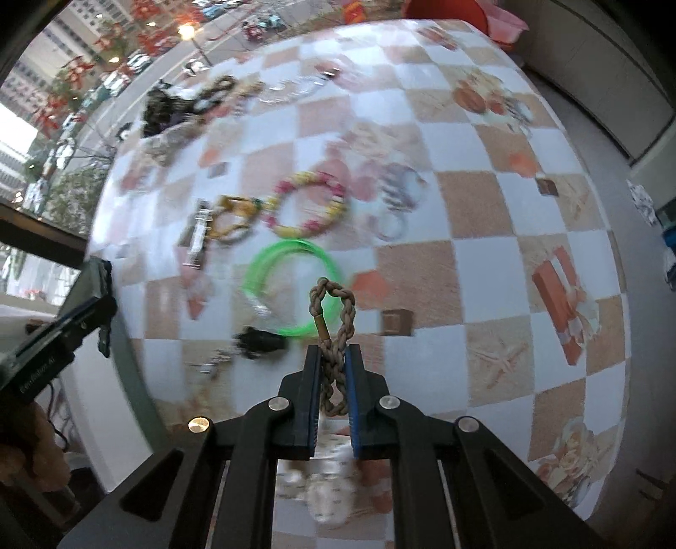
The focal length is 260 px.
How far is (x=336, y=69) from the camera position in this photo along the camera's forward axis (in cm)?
25.9

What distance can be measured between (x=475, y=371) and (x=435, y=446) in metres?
0.136

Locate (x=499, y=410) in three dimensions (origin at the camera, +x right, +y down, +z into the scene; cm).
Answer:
(13.2, 9.5, 15.5)

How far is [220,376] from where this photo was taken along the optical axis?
0.207m

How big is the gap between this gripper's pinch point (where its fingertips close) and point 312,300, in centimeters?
3.3

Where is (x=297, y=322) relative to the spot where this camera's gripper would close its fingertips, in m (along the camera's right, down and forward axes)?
(-0.027, -0.010, 0.073)

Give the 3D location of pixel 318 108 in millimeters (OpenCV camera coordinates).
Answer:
(-14, -205, 246)

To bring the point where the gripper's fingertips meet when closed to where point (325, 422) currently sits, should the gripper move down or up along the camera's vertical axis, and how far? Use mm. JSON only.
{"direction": "down", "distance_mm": 67}

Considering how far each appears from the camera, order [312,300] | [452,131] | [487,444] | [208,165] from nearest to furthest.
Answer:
[487,444] < [312,300] < [452,131] < [208,165]

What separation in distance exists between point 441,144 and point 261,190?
18.1 cm

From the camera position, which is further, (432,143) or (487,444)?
(432,143)

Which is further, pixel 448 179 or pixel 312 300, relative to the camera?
pixel 448 179

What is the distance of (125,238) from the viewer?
27.3cm

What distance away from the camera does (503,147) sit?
7.56 inches

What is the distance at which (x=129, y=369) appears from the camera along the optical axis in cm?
21.7

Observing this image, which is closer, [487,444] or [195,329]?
[487,444]

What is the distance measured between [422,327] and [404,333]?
14mm

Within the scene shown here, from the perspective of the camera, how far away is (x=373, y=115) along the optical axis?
229 mm

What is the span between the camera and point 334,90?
24.9cm

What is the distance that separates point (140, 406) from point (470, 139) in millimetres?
436

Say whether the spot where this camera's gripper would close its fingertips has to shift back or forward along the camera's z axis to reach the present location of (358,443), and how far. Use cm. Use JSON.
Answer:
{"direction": "back", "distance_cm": 6.9}

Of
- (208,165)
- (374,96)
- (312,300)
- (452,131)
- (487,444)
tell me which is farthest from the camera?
(208,165)

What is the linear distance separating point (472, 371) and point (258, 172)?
266mm

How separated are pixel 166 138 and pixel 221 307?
0.900 feet

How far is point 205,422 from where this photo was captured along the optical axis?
6.2cm

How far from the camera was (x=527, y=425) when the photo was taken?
14.5 cm

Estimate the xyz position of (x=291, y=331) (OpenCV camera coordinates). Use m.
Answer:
(-0.030, 0.033, 0.197)
